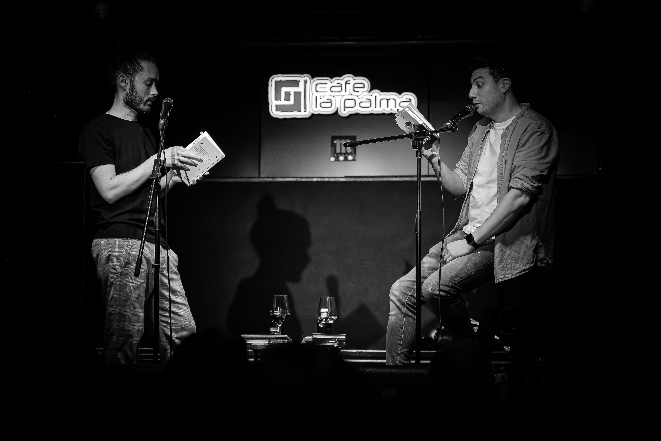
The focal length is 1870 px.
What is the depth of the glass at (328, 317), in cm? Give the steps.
Edges: (328, 296), (326, 333)
True size parallel to the image plane ≈ 16.8 cm
Size in the image = sqrt((328 - 326)^2 + (333 - 296)^2) = 37 px
Depth = focal length * true size / size in the image = 1870 * 16.8 / 37 = 849.1 cm
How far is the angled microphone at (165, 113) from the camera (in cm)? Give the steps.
Edges: (169, 97), (161, 130)
True size parallel to the image plane ≈ 14.6 cm
Size in the image = sqrt((169 - 161)^2 + (130 - 97)^2) = 34 px
Depth = focal length * true size / size in the image = 1870 * 14.6 / 34 = 803.0 cm
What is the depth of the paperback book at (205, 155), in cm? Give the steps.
Edges: (181, 178), (217, 145)
True size parallel to the image plane ≈ 21.4 cm
Size in the image = sqrt((217 - 181)^2 + (178 - 145)^2) = 49 px
Depth = focal length * true size / size in the image = 1870 * 21.4 / 49 = 816.7 cm
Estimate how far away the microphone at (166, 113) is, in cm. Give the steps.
Edges: (169, 97), (159, 129)
True size parallel to the image plane ≈ 14.5 cm
Size in the image = sqrt((169 - 159)^2 + (129 - 97)^2) = 34 px
Depth = focal length * true size / size in the image = 1870 * 14.5 / 34 = 797.5 cm
